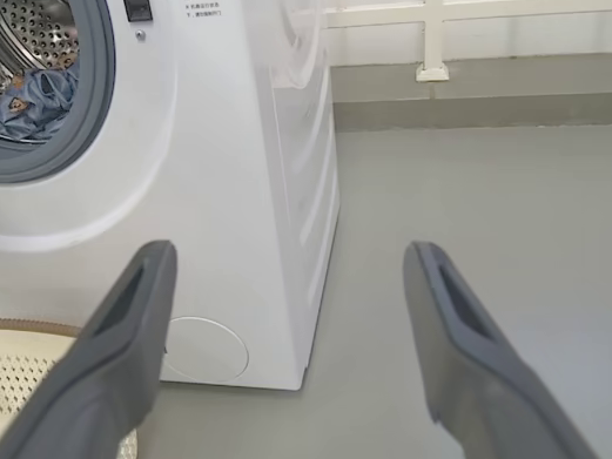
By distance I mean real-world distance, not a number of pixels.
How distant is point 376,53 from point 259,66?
91.3 centimetres

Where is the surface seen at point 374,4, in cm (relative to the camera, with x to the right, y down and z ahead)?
(14.6, -48.3, 121.8)

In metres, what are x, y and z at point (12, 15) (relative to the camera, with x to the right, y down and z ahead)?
(-0.384, -0.279, 0.716)

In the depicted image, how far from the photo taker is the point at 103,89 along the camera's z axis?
49.0cm

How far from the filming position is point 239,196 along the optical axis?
511 millimetres

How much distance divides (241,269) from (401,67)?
89.7 centimetres

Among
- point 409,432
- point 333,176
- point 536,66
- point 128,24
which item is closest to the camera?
point 128,24

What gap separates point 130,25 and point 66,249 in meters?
0.251

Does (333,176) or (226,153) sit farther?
(333,176)

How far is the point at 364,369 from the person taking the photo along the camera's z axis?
708 millimetres

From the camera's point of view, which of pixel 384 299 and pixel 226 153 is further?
pixel 384 299

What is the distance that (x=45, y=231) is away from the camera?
59.6 cm

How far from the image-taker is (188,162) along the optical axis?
49.9cm

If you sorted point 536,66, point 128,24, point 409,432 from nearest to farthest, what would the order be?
point 128,24, point 409,432, point 536,66

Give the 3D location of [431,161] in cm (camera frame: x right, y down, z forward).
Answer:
(23.7, -13.3, 112.4)

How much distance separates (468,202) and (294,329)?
0.496 metres

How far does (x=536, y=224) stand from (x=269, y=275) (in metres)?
0.531

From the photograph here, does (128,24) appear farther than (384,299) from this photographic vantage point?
No

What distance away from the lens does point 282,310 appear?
582 mm

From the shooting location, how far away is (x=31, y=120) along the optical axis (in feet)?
2.033

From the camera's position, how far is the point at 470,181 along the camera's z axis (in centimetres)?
104.9

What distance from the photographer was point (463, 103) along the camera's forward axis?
4.022 feet

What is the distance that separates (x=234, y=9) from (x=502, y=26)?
3.374ft
